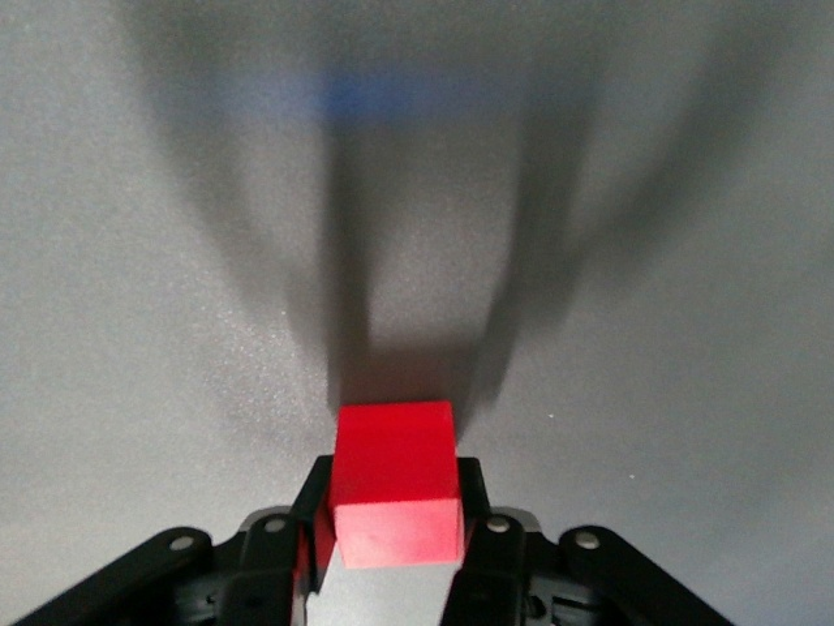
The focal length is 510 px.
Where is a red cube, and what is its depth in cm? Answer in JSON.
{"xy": [394, 480], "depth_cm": 13.4}
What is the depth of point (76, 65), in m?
0.094
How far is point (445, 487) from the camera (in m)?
0.132
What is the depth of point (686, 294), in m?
0.141
